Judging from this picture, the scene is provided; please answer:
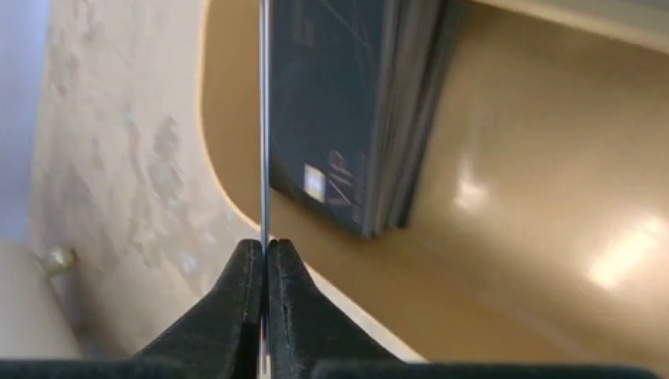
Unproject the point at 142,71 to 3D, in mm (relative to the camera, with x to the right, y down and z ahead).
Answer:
(-116, -70, 359)

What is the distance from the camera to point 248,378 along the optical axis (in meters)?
0.070

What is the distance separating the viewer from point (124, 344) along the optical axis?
1.605 ft

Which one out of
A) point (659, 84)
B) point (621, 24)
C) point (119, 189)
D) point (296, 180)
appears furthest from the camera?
point (119, 189)

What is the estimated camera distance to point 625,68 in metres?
0.160

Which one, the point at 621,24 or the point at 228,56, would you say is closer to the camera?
the point at 621,24

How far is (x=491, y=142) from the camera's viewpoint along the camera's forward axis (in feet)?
0.633

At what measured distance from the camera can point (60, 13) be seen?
436mm

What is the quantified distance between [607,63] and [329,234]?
0.103m

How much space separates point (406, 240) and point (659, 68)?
96 millimetres

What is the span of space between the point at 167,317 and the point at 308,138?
0.247 m

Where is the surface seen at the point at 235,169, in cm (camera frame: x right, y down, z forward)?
(-3.9, -0.8, 24.0)

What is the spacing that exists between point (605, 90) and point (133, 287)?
368mm

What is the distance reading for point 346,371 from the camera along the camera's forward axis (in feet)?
0.113

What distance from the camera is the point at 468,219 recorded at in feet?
0.674

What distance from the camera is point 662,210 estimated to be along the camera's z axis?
162 mm

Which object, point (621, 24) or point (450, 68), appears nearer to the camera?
point (621, 24)
